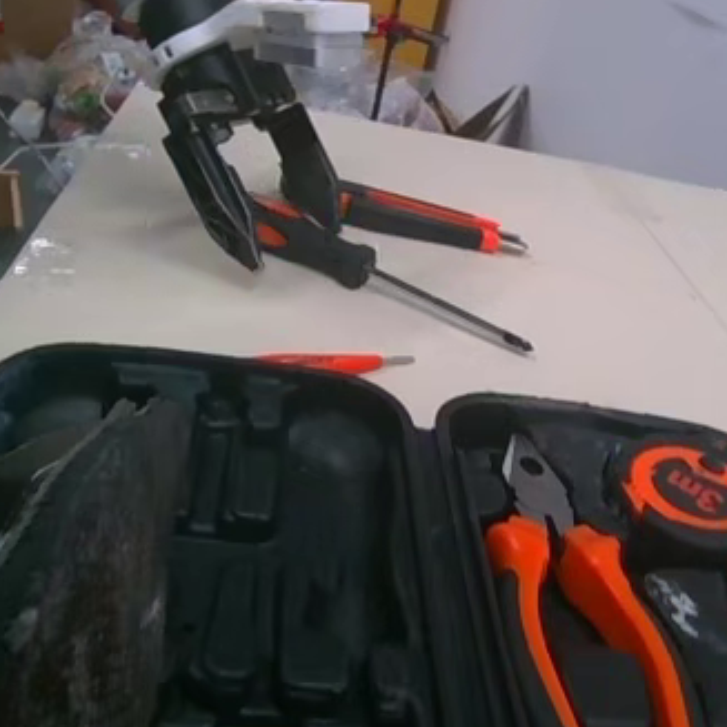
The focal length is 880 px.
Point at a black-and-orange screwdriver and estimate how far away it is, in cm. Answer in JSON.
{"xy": [290, 234], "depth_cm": 45.6}
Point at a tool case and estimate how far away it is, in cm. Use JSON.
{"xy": [212, 628], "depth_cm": 23.0}
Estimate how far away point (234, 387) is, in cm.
32.3
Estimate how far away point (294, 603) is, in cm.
24.2
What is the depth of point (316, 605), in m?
0.243
